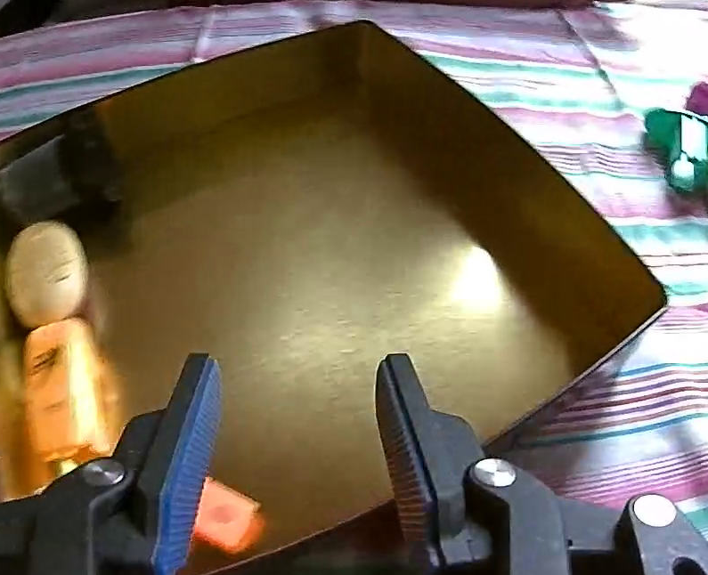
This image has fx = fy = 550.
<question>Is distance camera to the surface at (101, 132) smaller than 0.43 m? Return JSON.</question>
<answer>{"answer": true}</answer>
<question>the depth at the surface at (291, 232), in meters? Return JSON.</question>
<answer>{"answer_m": 0.302}</answer>
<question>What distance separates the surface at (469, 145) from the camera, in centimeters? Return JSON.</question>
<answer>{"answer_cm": 31.1}</answer>
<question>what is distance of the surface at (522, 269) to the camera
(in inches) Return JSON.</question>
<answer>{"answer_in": 11.3}</answer>
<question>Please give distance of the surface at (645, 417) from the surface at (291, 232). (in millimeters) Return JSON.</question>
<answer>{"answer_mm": 212}</answer>
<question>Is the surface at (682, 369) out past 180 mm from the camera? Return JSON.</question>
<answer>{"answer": true}</answer>
